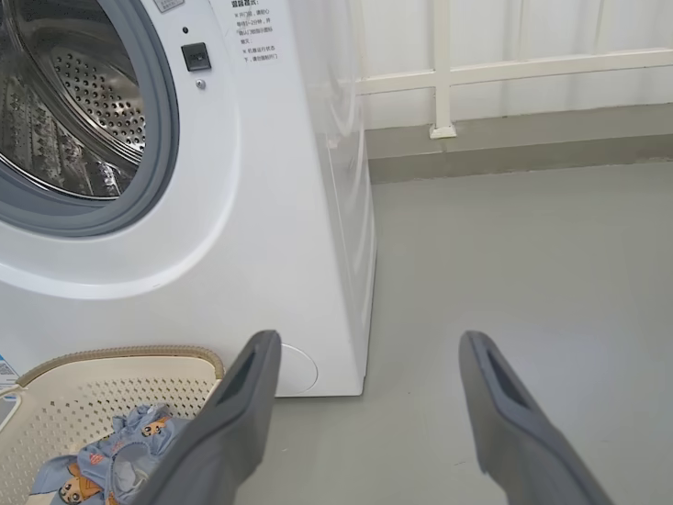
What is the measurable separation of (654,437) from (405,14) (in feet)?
3.377

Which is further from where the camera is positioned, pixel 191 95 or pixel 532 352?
pixel 532 352

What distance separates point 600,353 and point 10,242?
2.544ft

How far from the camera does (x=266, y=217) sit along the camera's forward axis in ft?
1.528

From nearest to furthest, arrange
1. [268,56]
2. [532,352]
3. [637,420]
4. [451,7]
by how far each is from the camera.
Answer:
[268,56]
[637,420]
[532,352]
[451,7]

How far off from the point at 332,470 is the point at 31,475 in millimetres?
365

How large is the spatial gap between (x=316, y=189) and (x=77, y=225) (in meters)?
0.287

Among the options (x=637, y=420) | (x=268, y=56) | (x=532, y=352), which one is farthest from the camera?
(x=532, y=352)

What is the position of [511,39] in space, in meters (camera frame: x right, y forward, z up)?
(0.434, 1.132, 0.526)

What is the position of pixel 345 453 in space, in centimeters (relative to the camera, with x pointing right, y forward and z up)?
(1.2, 56.7, -25.2)

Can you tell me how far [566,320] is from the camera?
0.693 meters

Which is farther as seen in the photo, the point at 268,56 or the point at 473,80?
the point at 473,80

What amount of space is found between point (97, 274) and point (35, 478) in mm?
261

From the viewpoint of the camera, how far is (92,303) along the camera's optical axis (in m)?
0.567

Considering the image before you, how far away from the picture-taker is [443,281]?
2.723 feet

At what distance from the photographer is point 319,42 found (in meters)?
0.460

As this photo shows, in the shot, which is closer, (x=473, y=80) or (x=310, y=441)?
(x=310, y=441)

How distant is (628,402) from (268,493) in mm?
461

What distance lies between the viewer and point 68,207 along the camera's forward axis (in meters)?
0.532

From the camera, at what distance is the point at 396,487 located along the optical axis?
51.8cm

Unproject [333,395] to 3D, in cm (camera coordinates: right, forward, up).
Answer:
(-0.3, 64.4, -20.2)

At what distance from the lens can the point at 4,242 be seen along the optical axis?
54.8 cm

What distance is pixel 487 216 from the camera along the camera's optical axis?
100.0cm
